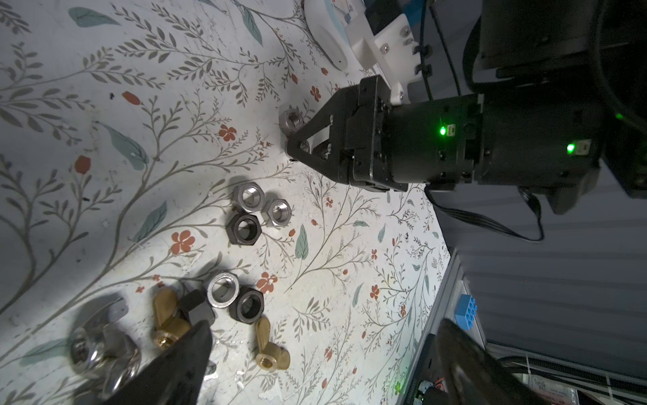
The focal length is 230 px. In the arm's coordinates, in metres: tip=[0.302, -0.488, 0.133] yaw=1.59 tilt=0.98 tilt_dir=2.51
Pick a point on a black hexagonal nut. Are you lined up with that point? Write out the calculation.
Black hexagonal nut: pixel (248, 218)
Spot straight below the gripper: (227, 304)
Gap right in the picture ≈ 0.009 m
Gap up in the picture ≈ 0.061 m
Picture right, in the arm's axes = (cos(yaw), sin(yaw)) = (cos(1.59), sin(1.59)) = (-0.019, 1.000)
Picture up, in the arm's axes = (-sin(yaw), cos(yaw)) = (-1.000, -0.019)
Move = gap right × picture right + gap up × picture up = 0.009 × (-0.019, 1.000) + 0.061 × (-1.000, -0.019) = (-0.061, 0.008) m
New position = tip + move = (0.302, -0.488) + (-0.061, 0.008) = (0.241, -0.480) m
Distance to move = √((-0.061)² + 0.008²) = 0.062 m
Lined up (within 0.02 m)? 0.062 ≥ 0.02, so no
